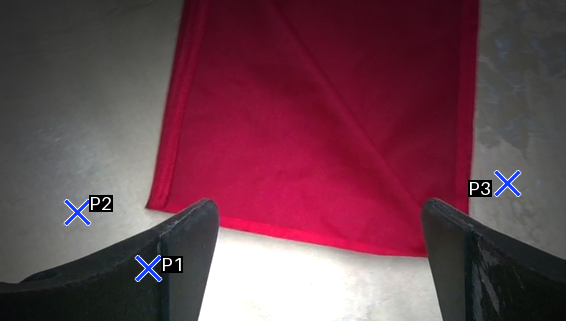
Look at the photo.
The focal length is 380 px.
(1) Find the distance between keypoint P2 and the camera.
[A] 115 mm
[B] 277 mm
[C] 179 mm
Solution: [B] 277 mm
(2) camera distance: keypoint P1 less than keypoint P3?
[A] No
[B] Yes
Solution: [B] Yes
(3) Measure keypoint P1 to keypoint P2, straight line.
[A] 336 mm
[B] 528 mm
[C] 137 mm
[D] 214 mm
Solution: [D] 214 mm
